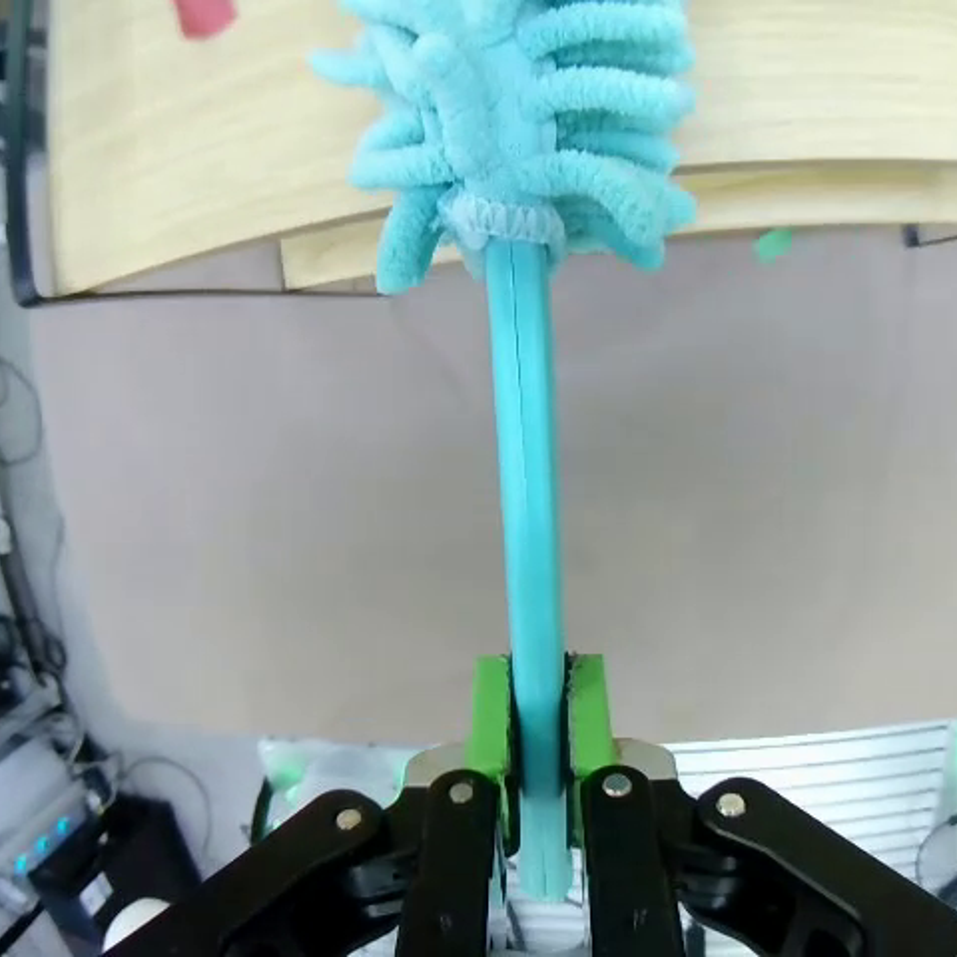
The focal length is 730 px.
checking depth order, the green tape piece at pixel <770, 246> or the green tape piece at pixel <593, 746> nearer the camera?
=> The green tape piece at pixel <593, 746> is closer.
